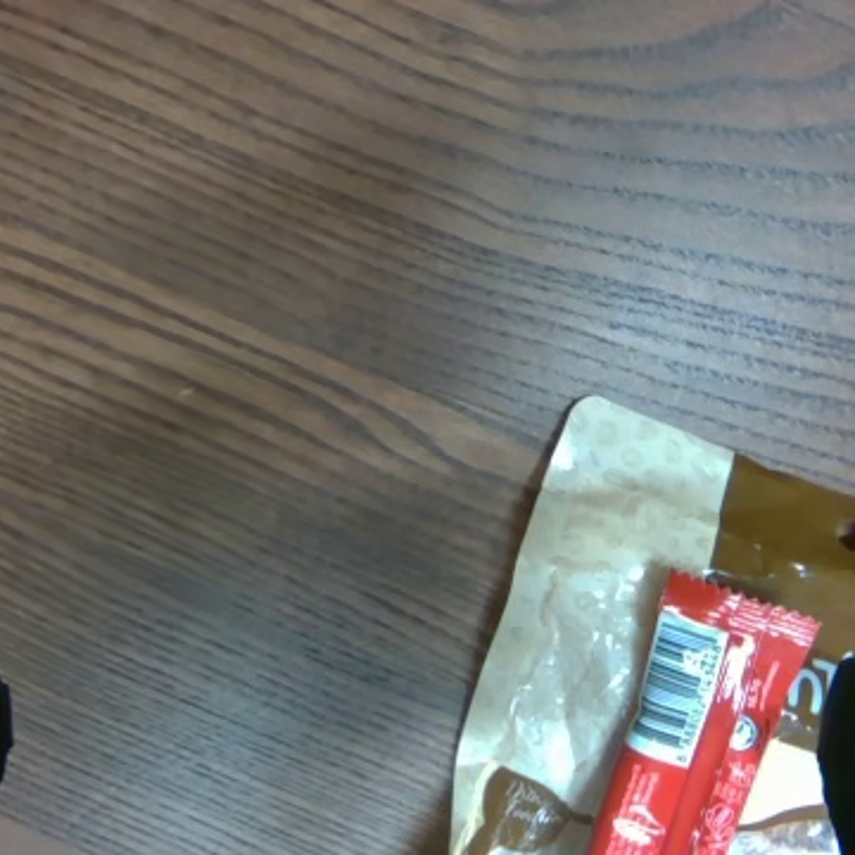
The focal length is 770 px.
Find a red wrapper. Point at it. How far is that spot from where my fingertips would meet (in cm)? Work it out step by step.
Where the fingertips would meet: pixel (397, 702), depth ≈ 9.5 cm
Red wrapper: pixel (730, 644), depth ≈ 17.1 cm
Ahead = object depth - fingertip depth = 17.1 - 9.5 = 7.6 cm
Right of the fingertips ≈ 7.3 cm
Down from the fingertips ≈ 1.4 cm
Straight-line distance = sqrt(ahead^2 + right^2 + down^2) = sqrt(7.6^2 + 7.3^2 + 1.4^2) = 10.6 cm
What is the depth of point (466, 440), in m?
0.202
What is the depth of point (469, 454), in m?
0.202
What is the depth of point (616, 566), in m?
0.188
